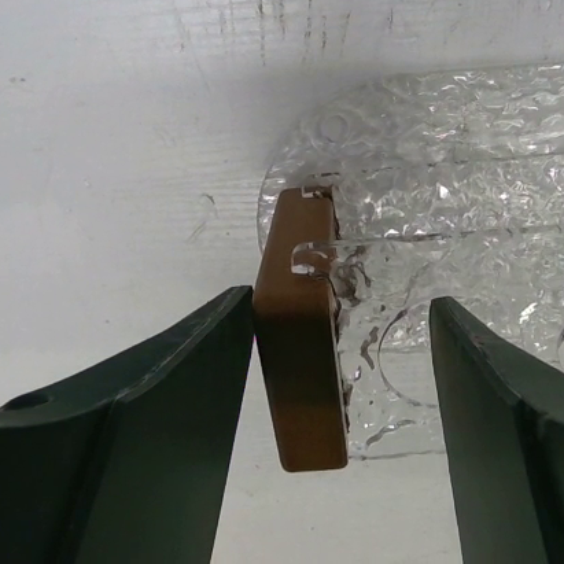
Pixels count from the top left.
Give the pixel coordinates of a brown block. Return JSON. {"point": [299, 345]}
